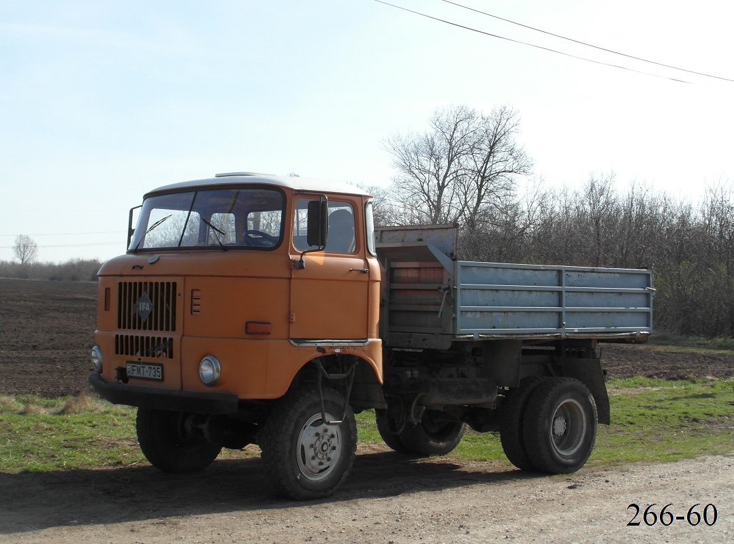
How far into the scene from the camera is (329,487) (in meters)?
6.80

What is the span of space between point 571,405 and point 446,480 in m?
1.86

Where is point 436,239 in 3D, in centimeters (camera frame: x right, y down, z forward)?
(72, -34, 816)

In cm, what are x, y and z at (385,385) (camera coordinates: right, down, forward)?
(19, 116, 801)

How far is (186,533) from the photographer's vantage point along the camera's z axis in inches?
218

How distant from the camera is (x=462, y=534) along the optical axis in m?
5.62

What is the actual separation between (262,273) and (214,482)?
2.43 meters

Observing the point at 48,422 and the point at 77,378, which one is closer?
the point at 48,422

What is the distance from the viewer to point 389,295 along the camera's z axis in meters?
8.27

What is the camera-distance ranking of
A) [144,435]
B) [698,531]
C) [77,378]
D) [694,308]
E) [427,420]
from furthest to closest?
[694,308], [77,378], [427,420], [144,435], [698,531]

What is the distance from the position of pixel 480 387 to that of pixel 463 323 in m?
0.95

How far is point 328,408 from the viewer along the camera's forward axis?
22.3 ft

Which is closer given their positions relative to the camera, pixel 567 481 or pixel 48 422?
pixel 567 481

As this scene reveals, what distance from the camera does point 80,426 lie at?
30.7ft

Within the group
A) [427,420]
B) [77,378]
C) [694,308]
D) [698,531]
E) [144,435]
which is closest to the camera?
[698,531]

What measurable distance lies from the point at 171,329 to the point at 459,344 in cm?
318

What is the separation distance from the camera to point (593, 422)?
354 inches

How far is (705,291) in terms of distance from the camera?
30.6 m

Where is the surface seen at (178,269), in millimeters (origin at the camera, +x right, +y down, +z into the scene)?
(-1567, -17, 6461)

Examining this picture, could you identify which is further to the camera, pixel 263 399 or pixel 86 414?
pixel 86 414

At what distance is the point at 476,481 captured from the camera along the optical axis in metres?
7.95

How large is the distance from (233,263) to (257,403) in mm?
1259

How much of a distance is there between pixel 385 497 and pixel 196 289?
251cm
